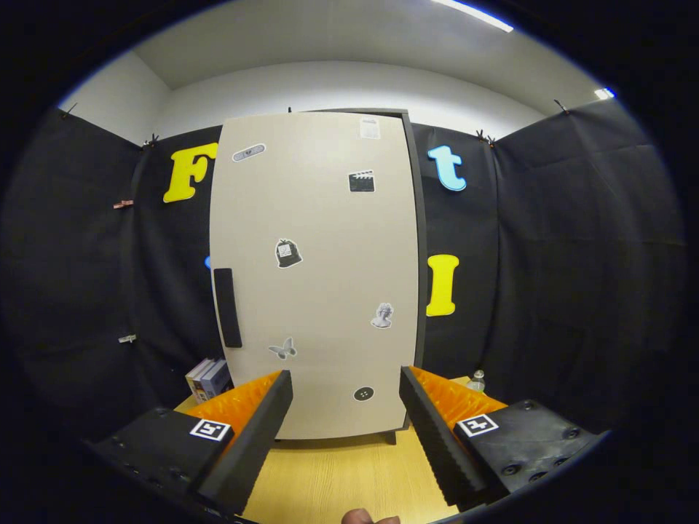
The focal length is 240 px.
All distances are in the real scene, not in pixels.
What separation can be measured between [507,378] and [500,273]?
1.901ft

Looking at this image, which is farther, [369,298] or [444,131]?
[444,131]

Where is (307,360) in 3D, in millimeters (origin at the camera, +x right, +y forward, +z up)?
(-64, 333, -173)

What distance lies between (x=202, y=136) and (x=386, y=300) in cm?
110.7

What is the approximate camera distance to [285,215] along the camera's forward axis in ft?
1.067

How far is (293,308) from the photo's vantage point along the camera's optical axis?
0.329 m

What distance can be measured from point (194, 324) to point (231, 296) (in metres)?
0.686

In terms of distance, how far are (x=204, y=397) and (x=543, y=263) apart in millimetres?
1281

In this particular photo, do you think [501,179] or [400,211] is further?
[501,179]

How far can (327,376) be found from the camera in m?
0.339

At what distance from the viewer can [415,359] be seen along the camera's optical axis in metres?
0.365

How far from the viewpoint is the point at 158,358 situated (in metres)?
0.704

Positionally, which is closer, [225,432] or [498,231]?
[225,432]

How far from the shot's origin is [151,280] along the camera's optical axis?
28.69 inches

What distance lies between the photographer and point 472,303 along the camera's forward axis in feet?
3.141

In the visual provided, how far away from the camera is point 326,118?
0.332m

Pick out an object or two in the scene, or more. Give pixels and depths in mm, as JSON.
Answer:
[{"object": "cabinet door", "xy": [317, 276], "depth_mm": 335}]

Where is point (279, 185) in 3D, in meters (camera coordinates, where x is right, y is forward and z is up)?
(-0.102, 0.322, 0.129)
